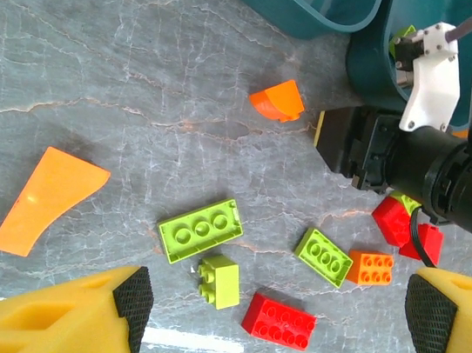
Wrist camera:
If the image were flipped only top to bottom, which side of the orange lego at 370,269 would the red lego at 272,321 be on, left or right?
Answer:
Left.
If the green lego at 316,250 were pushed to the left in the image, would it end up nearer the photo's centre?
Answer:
Yes.
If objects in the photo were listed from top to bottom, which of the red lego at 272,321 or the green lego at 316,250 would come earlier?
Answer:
The green lego.
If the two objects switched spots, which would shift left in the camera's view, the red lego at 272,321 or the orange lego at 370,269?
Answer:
The orange lego.
